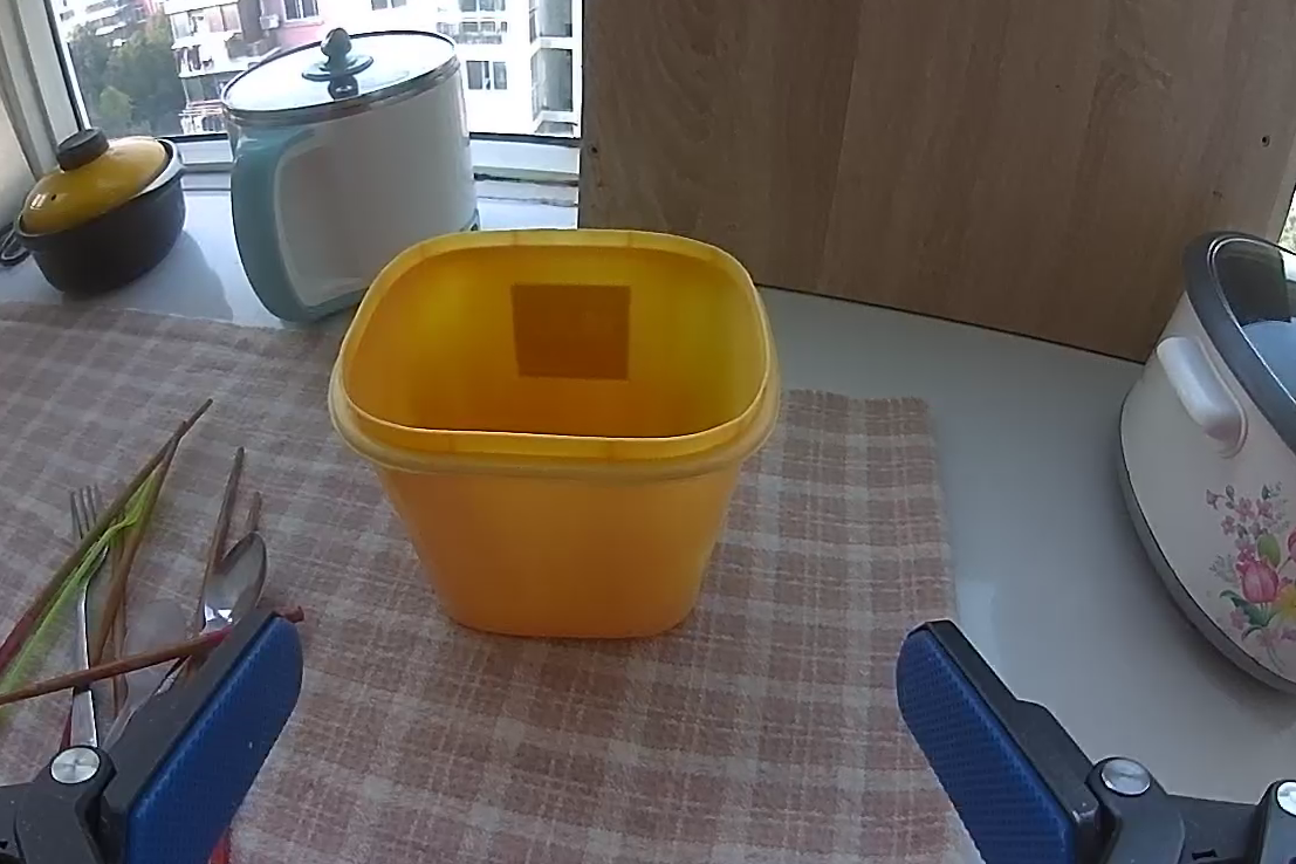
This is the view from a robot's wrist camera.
<question>Measure the width of the yellow bin near <559, 409> from the image. Report lengths in mm. No need to be exact.</question>
<answer>129 mm</answer>
<question>Tell me the distance from the viewpoint to the yellow bin near <559, 409>. Report lengths in mm. No need to be exact.</question>
<answer>320 mm</answer>
